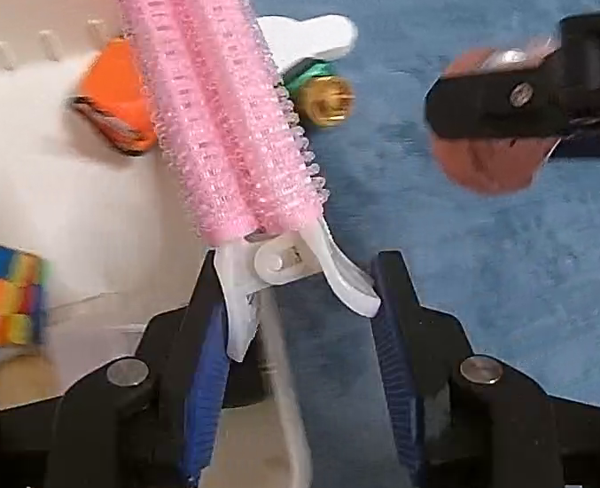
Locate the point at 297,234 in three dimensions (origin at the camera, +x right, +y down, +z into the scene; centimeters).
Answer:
(0.0, -0.2, 10.1)

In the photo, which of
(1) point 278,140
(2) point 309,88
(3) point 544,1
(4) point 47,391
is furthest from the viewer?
(3) point 544,1

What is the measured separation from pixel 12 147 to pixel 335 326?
243mm

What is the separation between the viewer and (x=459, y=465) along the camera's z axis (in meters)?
0.072

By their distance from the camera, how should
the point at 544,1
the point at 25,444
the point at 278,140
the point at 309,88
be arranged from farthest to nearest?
1. the point at 544,1
2. the point at 309,88
3. the point at 278,140
4. the point at 25,444

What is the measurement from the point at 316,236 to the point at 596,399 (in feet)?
0.957

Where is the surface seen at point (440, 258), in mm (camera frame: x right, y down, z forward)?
(86, 11, 327)

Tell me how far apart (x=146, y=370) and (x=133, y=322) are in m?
0.236

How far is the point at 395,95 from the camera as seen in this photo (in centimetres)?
35.7

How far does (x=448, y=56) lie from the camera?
0.368m

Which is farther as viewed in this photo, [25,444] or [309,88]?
[309,88]

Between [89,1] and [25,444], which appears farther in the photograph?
[89,1]

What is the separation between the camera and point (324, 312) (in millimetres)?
316

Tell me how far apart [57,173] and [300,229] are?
0.927ft

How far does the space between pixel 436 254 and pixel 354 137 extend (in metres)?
0.092

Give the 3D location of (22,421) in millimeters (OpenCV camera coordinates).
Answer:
(-43, 30, 76)

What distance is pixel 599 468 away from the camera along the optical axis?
0.229ft

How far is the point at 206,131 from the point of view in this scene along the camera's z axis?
0.321 ft

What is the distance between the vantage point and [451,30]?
375 millimetres

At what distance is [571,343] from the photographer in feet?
1.027

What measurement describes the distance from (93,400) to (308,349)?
0.784ft

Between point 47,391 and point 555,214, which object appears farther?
point 555,214

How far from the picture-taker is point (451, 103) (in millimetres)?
151
